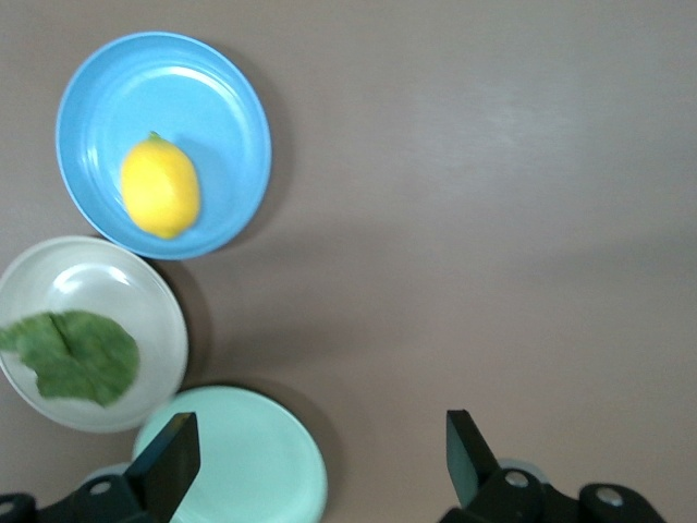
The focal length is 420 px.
If the robot must leave behind whichever item appears nearer the bottom of the photo, which of the crinkled green leaf or the lemon does it take?

the lemon

Which way should the lemon slide to reach the nearer side edge of the photo, right or left?

left

If y counts upward from the bottom of the image, does min(y of the crinkled green leaf, y of the lemon) equal the y of the crinkled green leaf?

yes

Moving sideways, through which edge could the crinkled green leaf leave the frame after the shorter trip: left or right?

left

